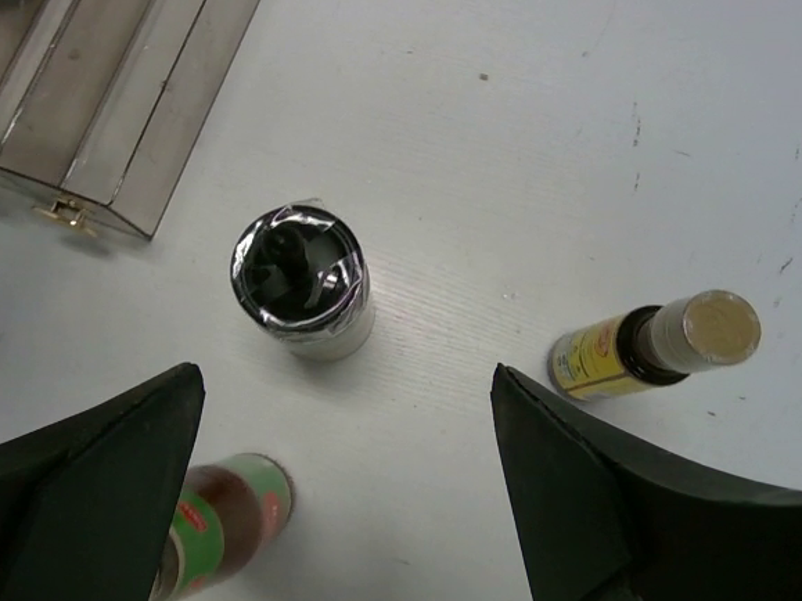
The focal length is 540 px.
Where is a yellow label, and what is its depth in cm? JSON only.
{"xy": [587, 371], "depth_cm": 27.7}
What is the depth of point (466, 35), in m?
0.386
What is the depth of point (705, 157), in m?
0.362
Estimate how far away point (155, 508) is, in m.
0.118
